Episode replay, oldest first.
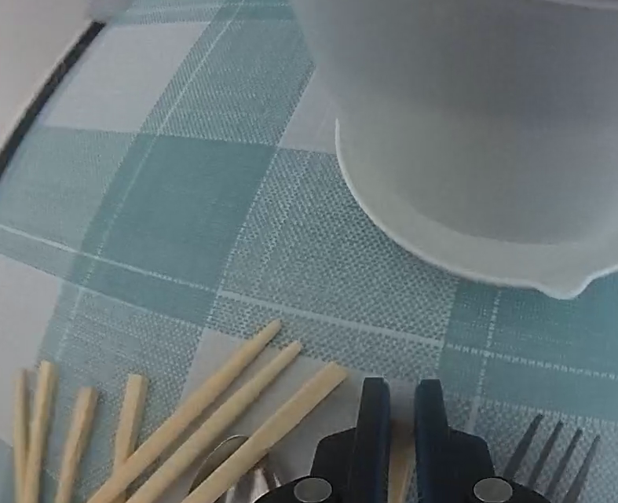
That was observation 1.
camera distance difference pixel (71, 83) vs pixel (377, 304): 8.8 cm
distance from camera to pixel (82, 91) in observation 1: 21.2 cm
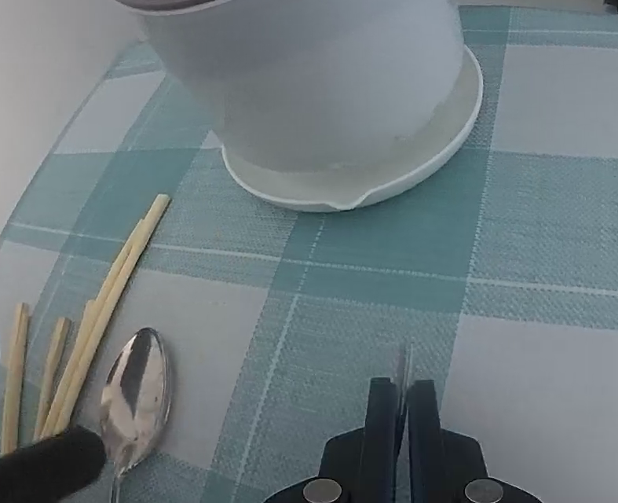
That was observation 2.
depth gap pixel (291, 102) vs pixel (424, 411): 3.6 cm
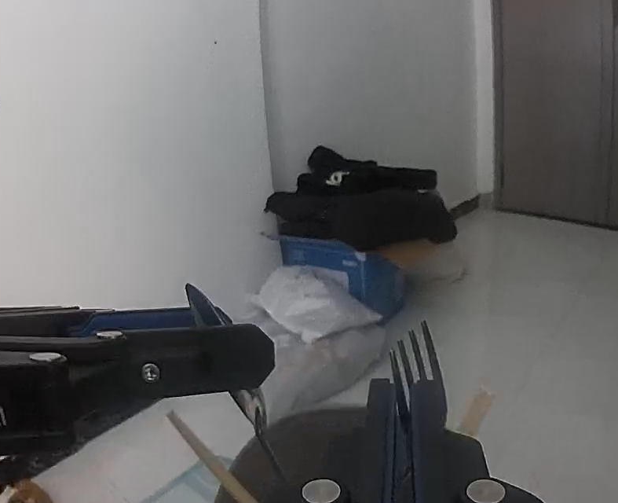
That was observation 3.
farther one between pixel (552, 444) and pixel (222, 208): Pixel (222, 208)
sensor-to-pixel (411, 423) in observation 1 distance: 11.5 cm
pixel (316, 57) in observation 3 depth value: 141.8 cm
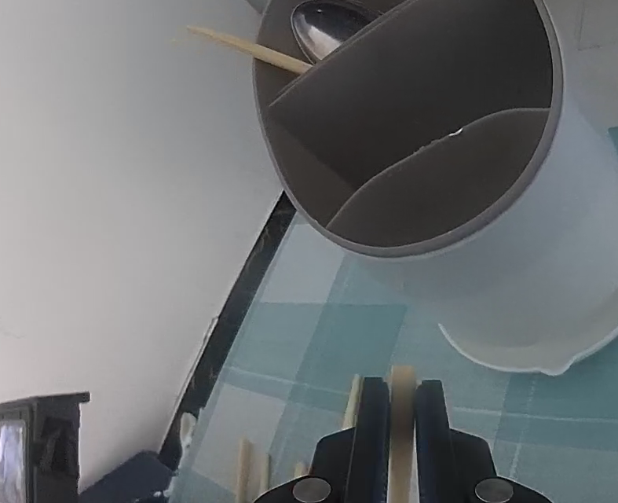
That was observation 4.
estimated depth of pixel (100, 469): 95.6 cm
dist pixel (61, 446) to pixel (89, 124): 94.4 cm
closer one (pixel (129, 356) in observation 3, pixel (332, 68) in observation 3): Pixel (129, 356) in observation 3
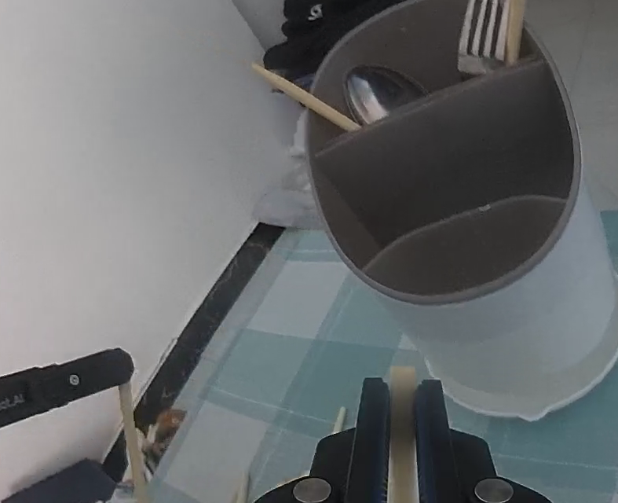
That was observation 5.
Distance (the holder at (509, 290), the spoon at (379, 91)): 11.1 cm
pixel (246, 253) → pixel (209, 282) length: 13.2 cm
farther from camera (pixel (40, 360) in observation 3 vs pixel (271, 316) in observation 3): Pixel (271, 316) in observation 3
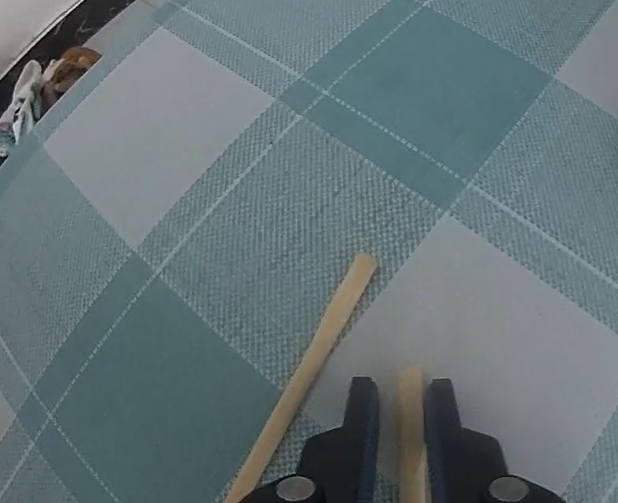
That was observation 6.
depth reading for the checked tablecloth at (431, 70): 16.1 cm
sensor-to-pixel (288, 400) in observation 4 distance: 29.4 cm
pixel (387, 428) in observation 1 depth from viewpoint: 9.8 cm
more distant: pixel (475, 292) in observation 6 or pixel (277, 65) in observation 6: Pixel (277, 65) in observation 6
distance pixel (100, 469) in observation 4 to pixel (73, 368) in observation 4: 24.2 cm
